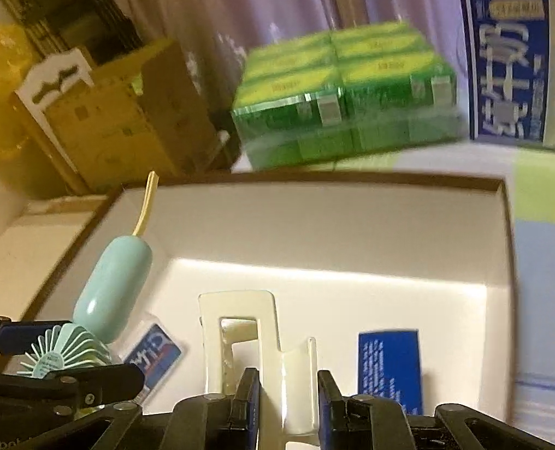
Say whether the point at (327, 433) sits closer to the lens than the cream plastic clip at pixel (240, 309) does. Reply YES or NO.
YES
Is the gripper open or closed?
Closed around an object
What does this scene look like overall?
A white open-topped box with a brown rim fills the middle of the view, with a cream plastic object in front of it and small blue-and-white items inside. Stacked green packs, a brown box-like object and a blue package with white characters stand behind it, with a curtain in the background. Black gripper parts and a pale teal item with a thin yellowish stick are visible near the lower and left edges.
